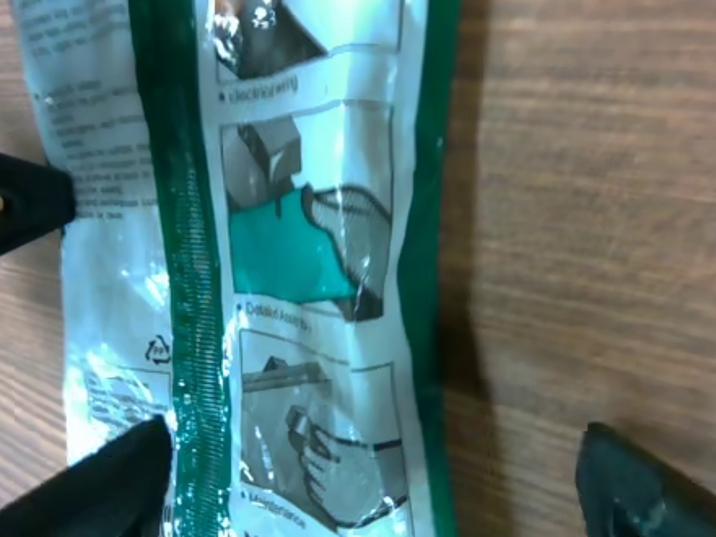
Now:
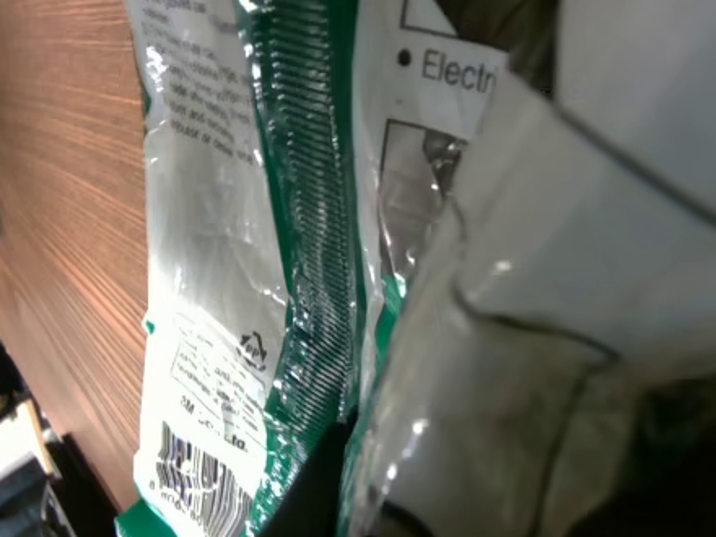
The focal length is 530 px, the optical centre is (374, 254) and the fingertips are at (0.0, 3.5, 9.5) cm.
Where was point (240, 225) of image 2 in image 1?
[133, 264]
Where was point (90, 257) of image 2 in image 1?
out of view
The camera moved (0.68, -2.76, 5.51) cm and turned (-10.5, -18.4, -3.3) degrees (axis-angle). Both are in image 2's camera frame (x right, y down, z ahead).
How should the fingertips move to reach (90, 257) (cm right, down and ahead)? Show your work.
Match in image 1: out of view, so can't triangulate
Estimated depth ≈ 22.4 cm
Right of the camera = (x - centre x) * depth / focal length = (90 - 374) * 22.4 / 530 = -12.0 cm
Down from the camera = (y - centre y) * depth / focal length = (257 - 254) * 22.4 / 530 = 0.1 cm
From the fingertips = (right, down, depth) - fingertips = (-12.0, 0.1, 22.4) - (0.0, 3.5, 9.5) = (-12.0, -3.4, 12.9) cm
If I closed now, would that point be between the fingertips? no
